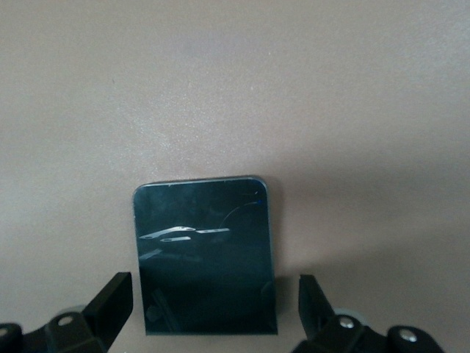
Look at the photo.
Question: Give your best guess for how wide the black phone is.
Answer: Approx. 7.2 centimetres.

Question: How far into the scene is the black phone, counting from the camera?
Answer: Approx. 15.1 centimetres.

